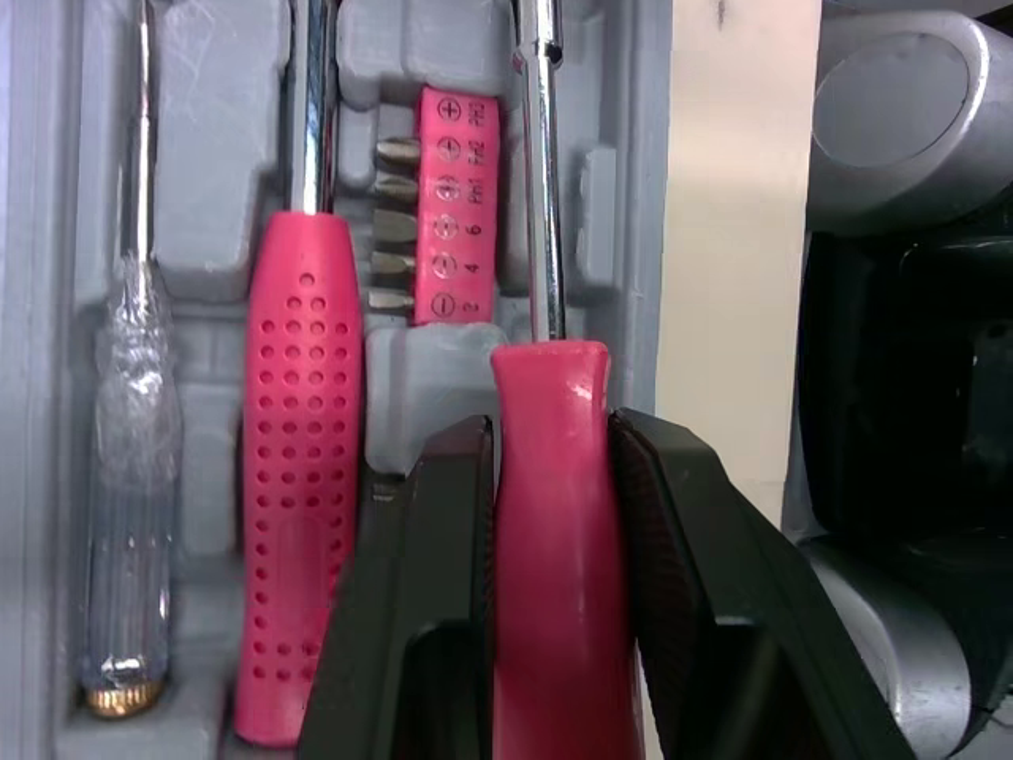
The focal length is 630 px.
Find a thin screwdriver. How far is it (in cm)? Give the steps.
Position in the image: (138, 420)
Edge pixels: (123, 715), (156, 72)
Apparent size = sqrt((156 - 123)**2 + (715 - 72)**2) = 644 px
True size ~ 11.4 cm
Depth = focal length * true size / apparent size = 630 * 11.4 / 644 = 11.2 cm
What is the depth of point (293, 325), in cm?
11.5
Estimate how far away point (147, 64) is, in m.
0.11
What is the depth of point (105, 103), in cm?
10.4
